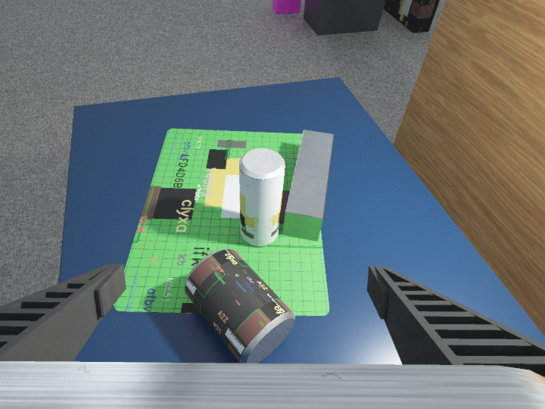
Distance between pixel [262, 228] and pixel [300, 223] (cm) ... 5.6
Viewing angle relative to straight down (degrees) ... 42
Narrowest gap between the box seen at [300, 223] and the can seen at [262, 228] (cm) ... 0.6
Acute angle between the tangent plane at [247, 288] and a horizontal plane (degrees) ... 10
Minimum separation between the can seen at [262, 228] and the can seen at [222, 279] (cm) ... 4.5
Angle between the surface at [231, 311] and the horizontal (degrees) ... 33
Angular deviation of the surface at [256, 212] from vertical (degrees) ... 0
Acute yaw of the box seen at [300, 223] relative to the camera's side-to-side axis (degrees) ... 79
